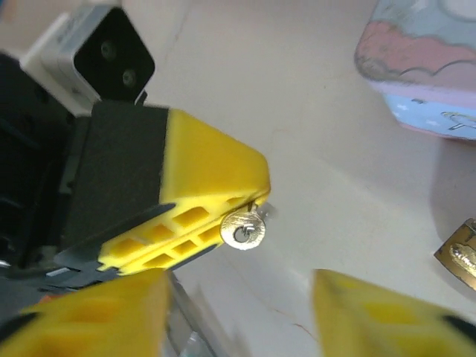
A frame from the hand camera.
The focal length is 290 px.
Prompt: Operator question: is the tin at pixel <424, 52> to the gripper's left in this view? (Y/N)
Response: N.

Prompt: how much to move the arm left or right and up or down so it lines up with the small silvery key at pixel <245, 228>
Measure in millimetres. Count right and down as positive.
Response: 1, -12

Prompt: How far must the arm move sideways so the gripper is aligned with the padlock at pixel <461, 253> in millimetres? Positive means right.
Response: 106

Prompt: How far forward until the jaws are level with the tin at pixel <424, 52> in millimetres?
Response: 54

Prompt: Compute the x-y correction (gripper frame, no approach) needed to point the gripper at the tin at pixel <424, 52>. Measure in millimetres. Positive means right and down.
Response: 71, -66

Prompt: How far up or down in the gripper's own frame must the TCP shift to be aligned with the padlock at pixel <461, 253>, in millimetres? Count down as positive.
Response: 22

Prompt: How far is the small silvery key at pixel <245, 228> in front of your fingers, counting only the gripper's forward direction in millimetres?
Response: 13

